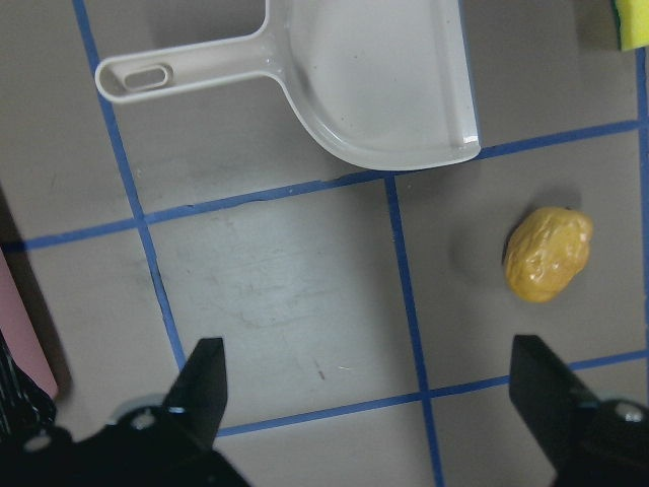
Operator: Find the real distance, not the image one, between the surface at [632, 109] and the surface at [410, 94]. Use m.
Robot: ~0.211m
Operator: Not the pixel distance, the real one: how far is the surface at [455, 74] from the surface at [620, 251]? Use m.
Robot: ~0.236m
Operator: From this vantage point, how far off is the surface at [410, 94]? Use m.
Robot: ~0.423m
